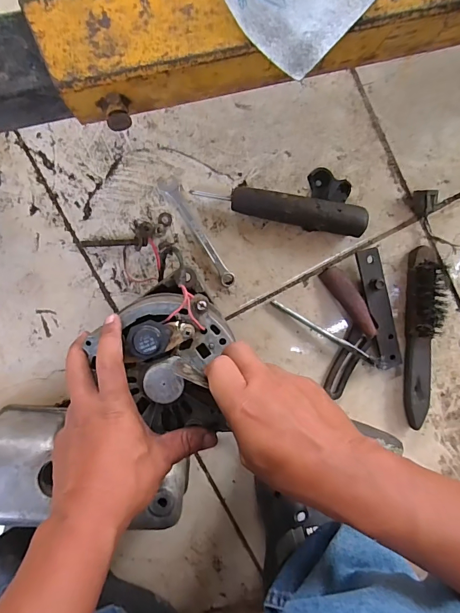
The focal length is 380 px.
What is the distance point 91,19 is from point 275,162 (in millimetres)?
251

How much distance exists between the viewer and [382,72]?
1.566 ft

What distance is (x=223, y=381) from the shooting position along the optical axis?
277 mm

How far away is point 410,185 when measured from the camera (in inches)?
19.48

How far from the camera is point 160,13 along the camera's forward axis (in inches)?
11.76

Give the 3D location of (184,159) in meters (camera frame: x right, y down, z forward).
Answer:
(-0.056, -0.181, 0.472)

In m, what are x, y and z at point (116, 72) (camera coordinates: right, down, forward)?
(-0.089, -0.184, 0.301)

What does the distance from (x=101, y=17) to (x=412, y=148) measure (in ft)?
1.266

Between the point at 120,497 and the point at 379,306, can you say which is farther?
the point at 379,306

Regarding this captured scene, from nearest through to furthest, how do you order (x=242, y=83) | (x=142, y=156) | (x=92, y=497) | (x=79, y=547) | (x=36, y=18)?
1. (x=79, y=547)
2. (x=92, y=497)
3. (x=36, y=18)
4. (x=242, y=83)
5. (x=142, y=156)

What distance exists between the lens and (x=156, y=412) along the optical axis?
34.0cm

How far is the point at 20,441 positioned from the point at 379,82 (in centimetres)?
60.2

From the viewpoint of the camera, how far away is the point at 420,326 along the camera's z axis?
48.2cm

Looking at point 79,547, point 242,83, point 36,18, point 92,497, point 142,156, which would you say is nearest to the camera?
point 79,547

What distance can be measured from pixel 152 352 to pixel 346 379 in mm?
290

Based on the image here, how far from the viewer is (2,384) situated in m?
0.471

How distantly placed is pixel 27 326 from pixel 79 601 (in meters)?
0.334

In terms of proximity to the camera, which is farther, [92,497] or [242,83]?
[242,83]

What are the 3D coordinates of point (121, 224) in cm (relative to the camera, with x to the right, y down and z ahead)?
(-13.4, -10.1, 47.4)

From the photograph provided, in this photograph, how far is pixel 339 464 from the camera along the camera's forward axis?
246 millimetres

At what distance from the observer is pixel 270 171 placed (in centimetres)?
48.2

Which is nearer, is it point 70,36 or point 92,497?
point 92,497

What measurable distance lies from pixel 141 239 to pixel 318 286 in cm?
23.3
